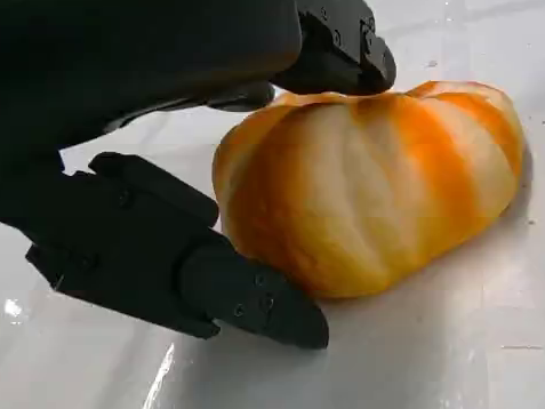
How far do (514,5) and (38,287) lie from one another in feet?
0.897

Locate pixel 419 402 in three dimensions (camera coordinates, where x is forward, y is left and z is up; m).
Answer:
(0.114, -0.037, -0.051)

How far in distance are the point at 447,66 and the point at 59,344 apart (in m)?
0.206

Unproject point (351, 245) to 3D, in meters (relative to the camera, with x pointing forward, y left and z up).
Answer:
(0.127, -0.022, -0.011)

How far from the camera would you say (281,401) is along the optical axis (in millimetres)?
130

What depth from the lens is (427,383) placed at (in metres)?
0.116

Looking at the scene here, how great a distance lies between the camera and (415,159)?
125mm

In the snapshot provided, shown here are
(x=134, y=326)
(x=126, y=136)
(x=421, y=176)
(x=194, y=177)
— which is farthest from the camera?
(x=126, y=136)

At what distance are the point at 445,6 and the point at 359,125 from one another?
169 millimetres

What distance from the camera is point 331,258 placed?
128 mm

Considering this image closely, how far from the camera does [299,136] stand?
127mm

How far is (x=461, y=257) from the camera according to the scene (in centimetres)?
13.6

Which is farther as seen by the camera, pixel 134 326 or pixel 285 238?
pixel 134 326

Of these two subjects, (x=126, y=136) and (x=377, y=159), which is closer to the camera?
(x=377, y=159)

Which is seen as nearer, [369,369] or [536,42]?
[369,369]

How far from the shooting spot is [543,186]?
140 mm

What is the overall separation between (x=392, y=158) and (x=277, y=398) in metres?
0.076

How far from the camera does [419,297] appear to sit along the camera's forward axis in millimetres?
133

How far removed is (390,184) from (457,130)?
27 mm

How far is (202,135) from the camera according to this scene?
0.825 feet

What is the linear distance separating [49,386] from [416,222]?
0.143 metres

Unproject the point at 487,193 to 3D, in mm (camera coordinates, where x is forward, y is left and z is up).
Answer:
(129, -64, 3)

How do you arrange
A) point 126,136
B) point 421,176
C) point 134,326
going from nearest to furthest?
point 421,176
point 134,326
point 126,136
